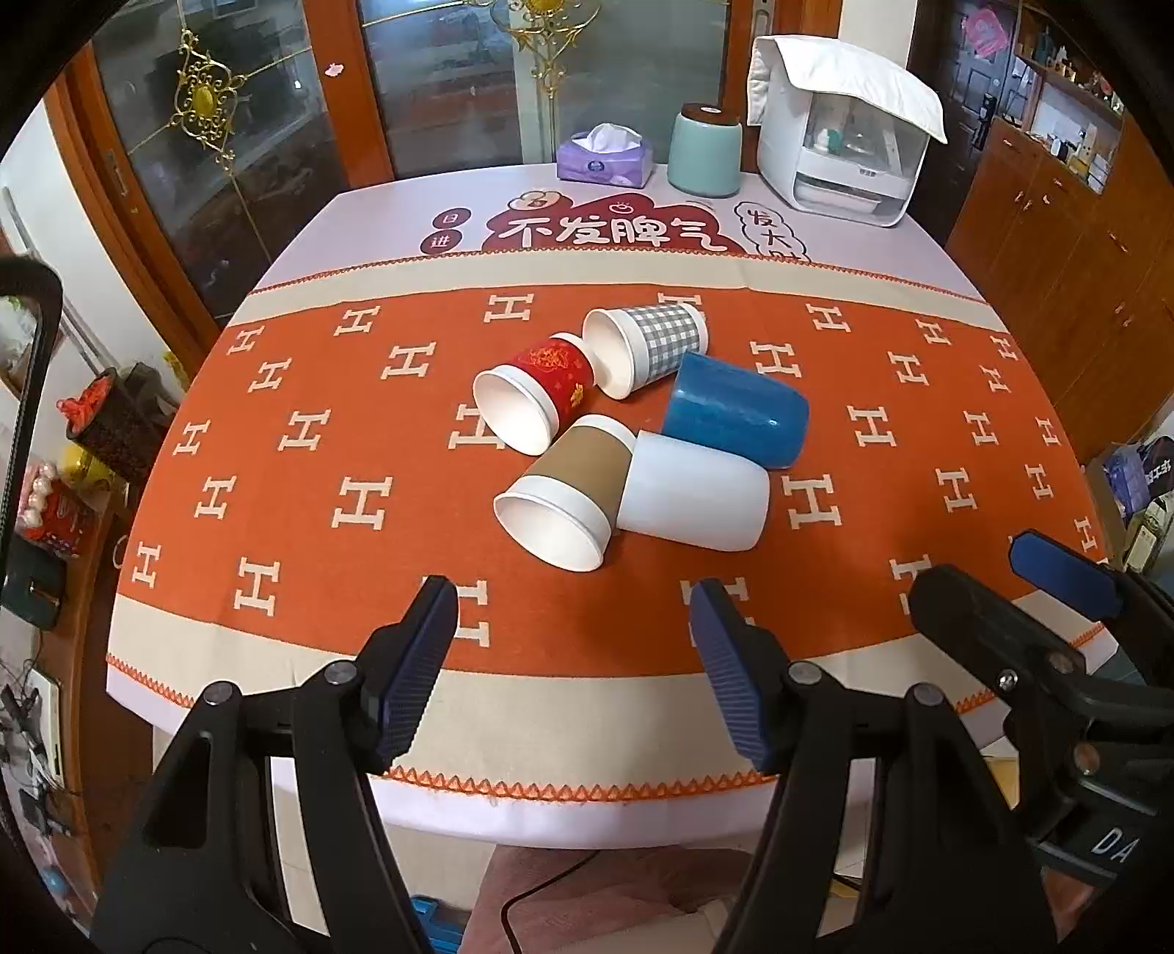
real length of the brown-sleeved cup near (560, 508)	3.8 in
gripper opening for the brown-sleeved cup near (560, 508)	2.4 in
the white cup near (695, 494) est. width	2.4 in
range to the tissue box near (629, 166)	22.3 in
